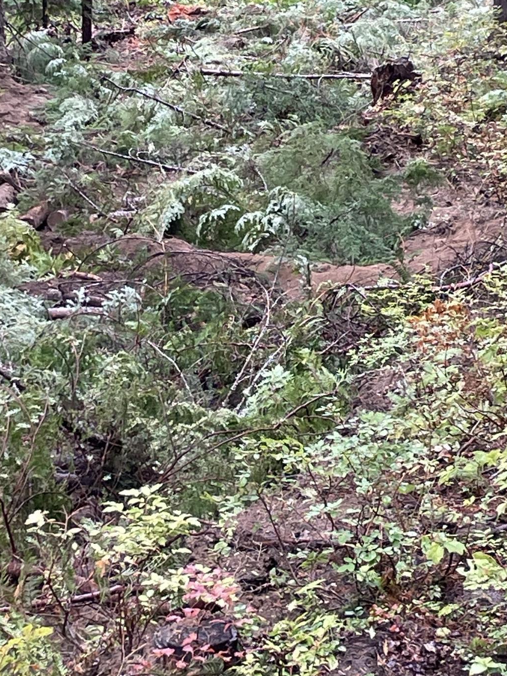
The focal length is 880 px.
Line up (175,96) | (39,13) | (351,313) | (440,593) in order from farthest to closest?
1. (39,13)
2. (175,96)
3. (351,313)
4. (440,593)

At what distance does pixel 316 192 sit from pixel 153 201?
161cm

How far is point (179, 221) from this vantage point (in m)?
8.31

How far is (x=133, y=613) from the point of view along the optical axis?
3.56 m

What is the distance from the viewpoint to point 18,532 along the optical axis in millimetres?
4163

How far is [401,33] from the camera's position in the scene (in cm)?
1363

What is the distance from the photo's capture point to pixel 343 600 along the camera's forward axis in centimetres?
374

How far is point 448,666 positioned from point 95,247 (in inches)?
215

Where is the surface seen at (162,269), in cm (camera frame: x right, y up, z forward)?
(-75, 56, 715)

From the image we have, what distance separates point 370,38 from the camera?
12805mm

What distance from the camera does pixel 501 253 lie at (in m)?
6.82

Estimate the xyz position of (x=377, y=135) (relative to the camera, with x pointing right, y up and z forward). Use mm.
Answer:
(1480, 2409, 10384)

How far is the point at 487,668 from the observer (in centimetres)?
303

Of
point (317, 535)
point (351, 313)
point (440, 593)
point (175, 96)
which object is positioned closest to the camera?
point (440, 593)

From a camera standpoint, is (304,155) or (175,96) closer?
(304,155)

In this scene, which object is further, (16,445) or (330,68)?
(330,68)

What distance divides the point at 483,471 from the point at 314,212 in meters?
4.21

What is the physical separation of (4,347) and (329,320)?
2.25 m

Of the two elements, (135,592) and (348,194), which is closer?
(135,592)

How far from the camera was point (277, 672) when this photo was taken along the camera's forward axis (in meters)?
3.23

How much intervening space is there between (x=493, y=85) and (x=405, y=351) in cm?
597

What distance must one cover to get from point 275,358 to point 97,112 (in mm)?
6752

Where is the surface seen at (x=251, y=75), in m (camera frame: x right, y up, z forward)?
(-0.03, 3.44, 11.30)
